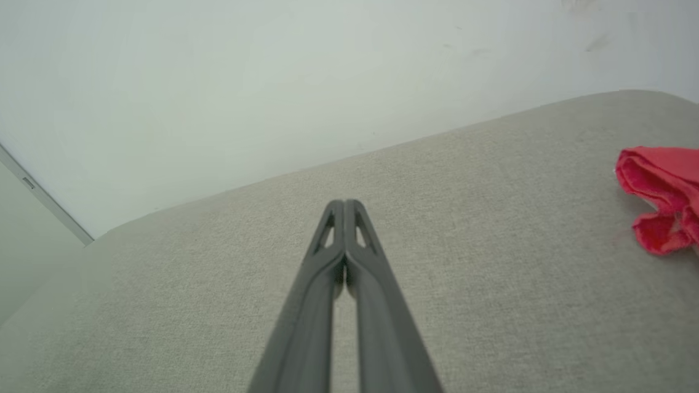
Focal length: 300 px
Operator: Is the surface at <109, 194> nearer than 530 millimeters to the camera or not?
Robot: nope
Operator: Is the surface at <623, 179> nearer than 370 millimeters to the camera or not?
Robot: yep
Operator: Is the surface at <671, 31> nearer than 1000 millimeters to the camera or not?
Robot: yep
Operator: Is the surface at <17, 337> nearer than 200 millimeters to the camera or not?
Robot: nope
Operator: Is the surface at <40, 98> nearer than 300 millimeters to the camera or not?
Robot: nope
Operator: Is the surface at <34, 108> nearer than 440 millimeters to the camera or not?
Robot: nope
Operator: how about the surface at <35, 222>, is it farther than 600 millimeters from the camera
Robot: yep
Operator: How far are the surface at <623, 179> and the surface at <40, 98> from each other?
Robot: Looks like 1152 millimeters.
